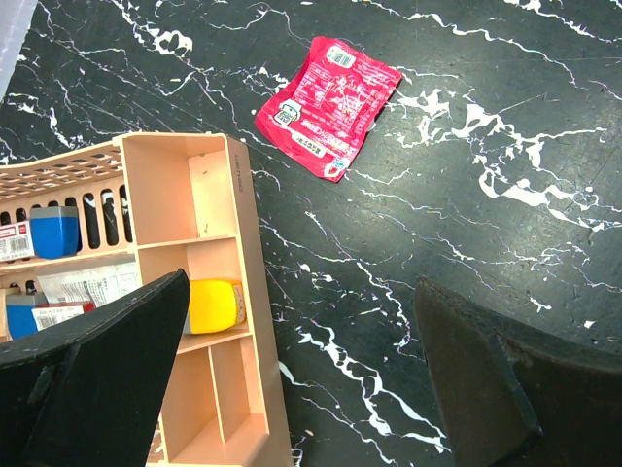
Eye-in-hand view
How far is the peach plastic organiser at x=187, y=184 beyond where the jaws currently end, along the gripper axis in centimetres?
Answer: 18.0cm.
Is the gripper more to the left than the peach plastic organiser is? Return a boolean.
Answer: False
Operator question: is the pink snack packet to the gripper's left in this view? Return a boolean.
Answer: False
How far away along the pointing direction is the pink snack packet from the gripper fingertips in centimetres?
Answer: 19.9cm.
